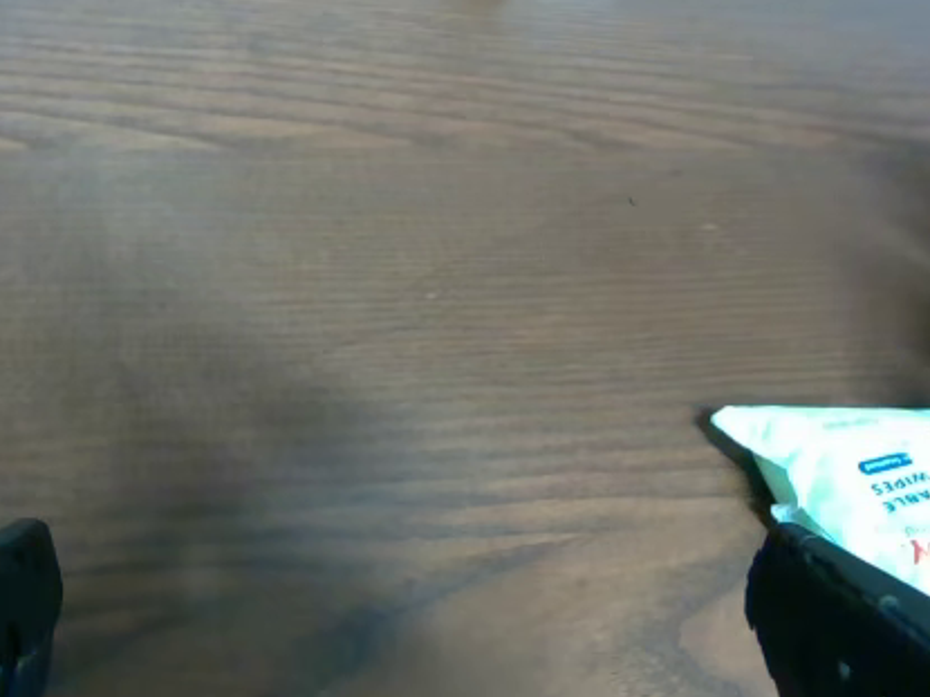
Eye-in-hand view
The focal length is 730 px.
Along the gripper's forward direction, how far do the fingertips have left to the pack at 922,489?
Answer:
Along the gripper's pointing direction, the pack at 922,489 lies ahead of the fingertips by 10.6 cm.
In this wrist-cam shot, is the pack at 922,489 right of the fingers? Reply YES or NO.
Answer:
YES
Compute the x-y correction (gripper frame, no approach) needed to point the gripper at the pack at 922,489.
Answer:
The sideways and vertical offset from the gripper's axis to the pack at 922,489 is 16.3 cm to the right and 7.8 cm down.
